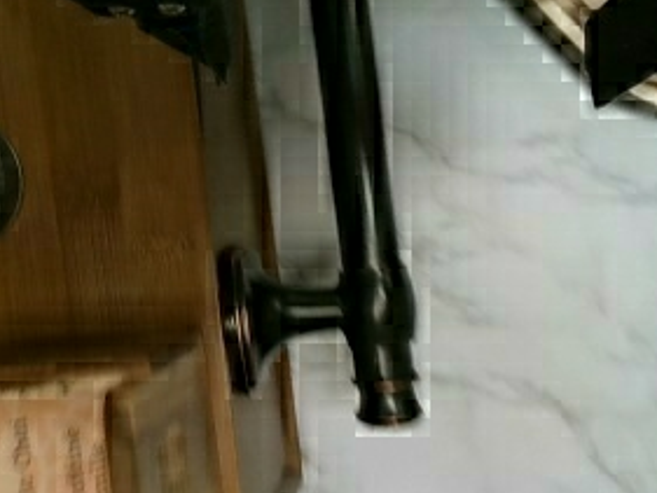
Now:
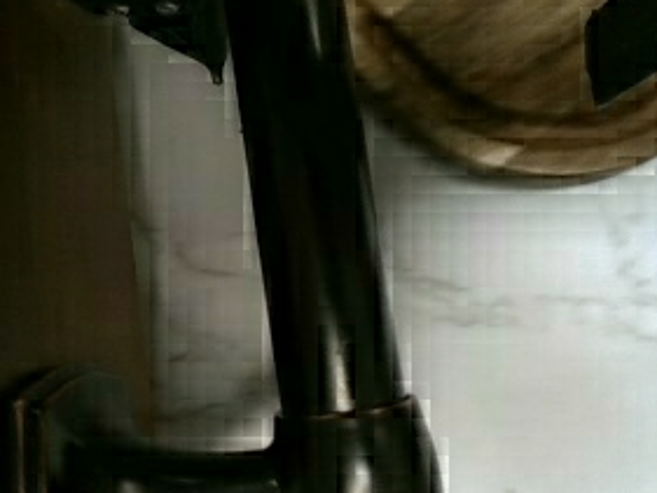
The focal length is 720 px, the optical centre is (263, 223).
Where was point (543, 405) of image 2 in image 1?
out of view
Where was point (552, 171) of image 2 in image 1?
out of view
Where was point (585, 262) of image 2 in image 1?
out of view
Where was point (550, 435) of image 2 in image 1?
out of view
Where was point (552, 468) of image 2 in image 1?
out of view
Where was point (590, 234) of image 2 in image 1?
out of view
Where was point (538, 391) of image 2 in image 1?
out of view
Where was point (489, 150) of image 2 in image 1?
out of view
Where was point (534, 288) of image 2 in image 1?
out of view
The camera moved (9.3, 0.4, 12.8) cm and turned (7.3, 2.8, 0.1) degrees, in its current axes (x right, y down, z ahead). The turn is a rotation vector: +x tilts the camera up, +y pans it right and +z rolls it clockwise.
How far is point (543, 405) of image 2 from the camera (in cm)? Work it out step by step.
In image 1: out of view, so can't triangulate
Depth: about 19.3 cm
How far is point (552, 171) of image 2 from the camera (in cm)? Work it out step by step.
In image 1: out of view, so can't triangulate
Depth: about 18.3 cm
